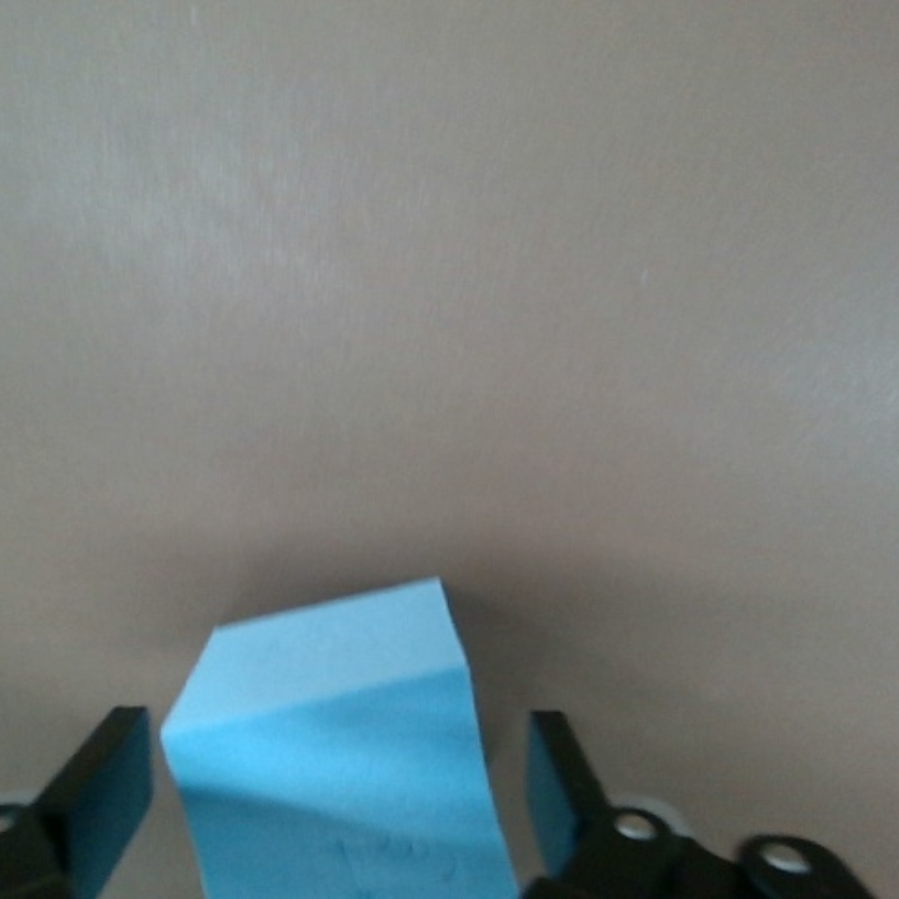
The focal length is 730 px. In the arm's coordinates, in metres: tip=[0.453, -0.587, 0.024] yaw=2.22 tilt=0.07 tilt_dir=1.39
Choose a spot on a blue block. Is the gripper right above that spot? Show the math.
Blue block: pixel (332, 748)
Where the gripper would land: (340, 732)
Error right in the image ≈ -0.001 m
Error up in the image ≈ 0.010 m (measured parallel to the ground, though from here the point appears below the landing spot)
Image right, in the arm's axes = (cos(yaw), sin(yaw)) = (cos(2.22), sin(2.22)) = (-0.605, 0.797)
Image up, in the arm's axes = (-sin(yaw), cos(yaw)) = (-0.797, -0.605)
Move = error right × image right + error up × image up = -0.001 × (-0.605, 0.797) + 0.010 × (-0.797, -0.605) = (-0.007, -0.007) m
New position = tip + move = (0.453, -0.587) + (-0.007, -0.007) = (0.446, -0.594) m
Length of the move = √((-0.007)² + (-0.007)²) = 0.010 m
Lined up (within 0.02 m)? 0.010 < 0.02, so yes
